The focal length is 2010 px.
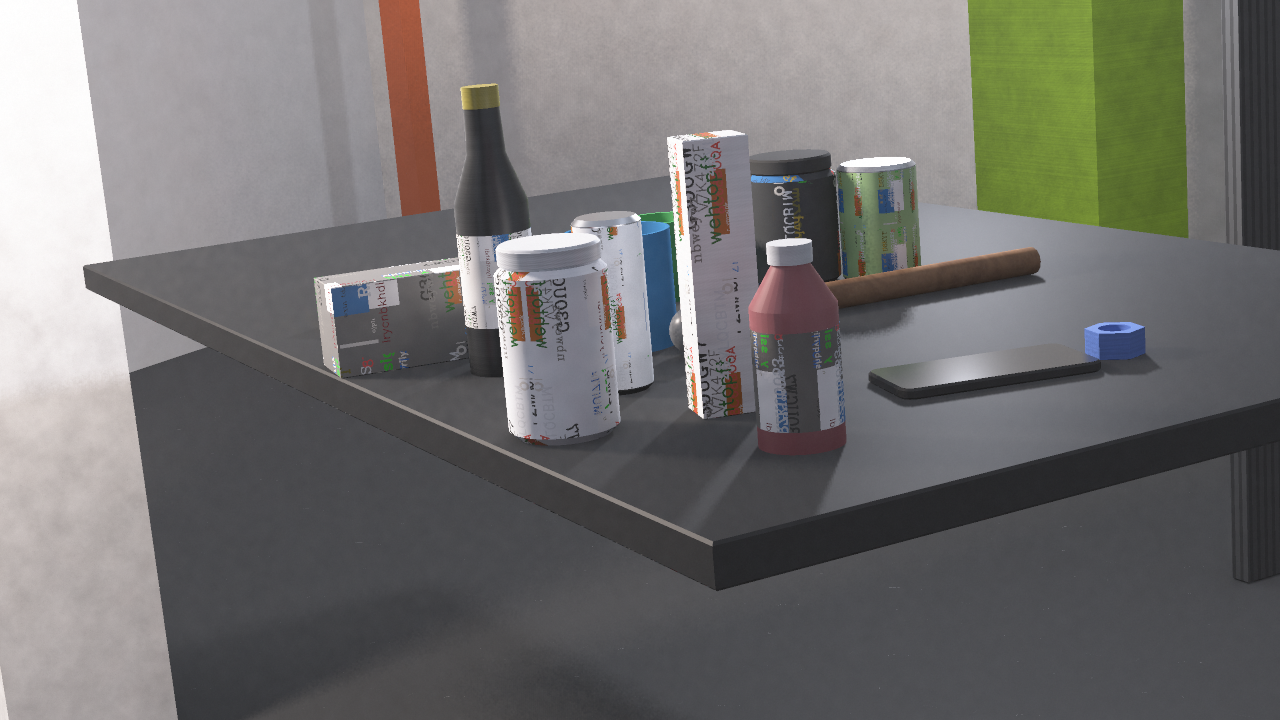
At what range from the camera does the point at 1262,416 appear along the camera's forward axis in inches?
52.89

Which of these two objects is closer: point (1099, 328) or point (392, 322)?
point (1099, 328)

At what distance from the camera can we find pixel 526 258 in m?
1.358

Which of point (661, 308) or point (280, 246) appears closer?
point (661, 308)

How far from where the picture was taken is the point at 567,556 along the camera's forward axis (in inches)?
132.89

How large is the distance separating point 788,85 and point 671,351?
150.01 inches

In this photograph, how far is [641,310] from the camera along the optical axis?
151.0 centimetres

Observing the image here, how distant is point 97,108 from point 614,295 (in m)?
3.851

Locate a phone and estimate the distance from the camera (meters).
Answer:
[983, 371], 1.461 meters

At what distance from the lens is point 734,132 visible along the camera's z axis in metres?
1.407

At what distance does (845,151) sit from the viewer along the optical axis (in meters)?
5.340

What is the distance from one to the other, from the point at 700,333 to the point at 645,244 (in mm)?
247

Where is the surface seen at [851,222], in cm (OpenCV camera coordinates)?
(19.7, -12.8, 186.4)

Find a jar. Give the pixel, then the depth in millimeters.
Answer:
[556,339], 1364 millimeters

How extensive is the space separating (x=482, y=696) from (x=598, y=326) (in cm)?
150.7

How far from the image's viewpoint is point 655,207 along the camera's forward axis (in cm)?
248.3

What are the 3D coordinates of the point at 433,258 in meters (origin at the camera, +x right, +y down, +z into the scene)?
(-0.230, -0.113, 2.235)

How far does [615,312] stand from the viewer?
1499 mm

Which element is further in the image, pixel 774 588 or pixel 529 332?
pixel 774 588
